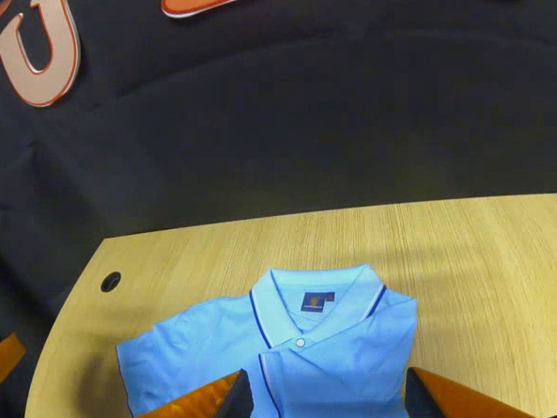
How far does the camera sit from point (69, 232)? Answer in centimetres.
Its depth is about 57.7cm.
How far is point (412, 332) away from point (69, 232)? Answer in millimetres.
Around 708mm.
